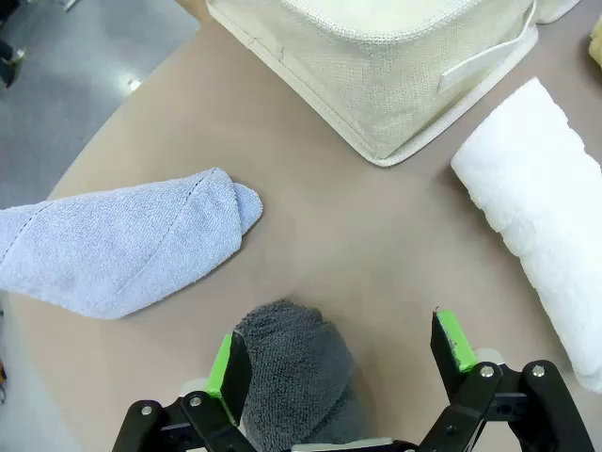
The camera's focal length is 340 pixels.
Seen from the camera, the dark grey roll at (296, 378) lies at a depth of 17 cm.
The photo places the bench at (357, 245) at a depth of 25 cm.
The distance of the dark grey roll at (296, 378) from the bench at (357, 245) is about 11 cm.
From the lens, the spot at (236, 43) is about 29 cm away.
Of the pair the spot at (51, 205) and the spot at (501, 42), the one farther out is the spot at (51, 205).
The camera's distance to the spot at (162, 245) comes out to 22 cm.
distance from the spot at (256, 215) to the spot at (51, 205) is roughly 15 cm
The range from the camera to the spot at (126, 60) is 152 cm.
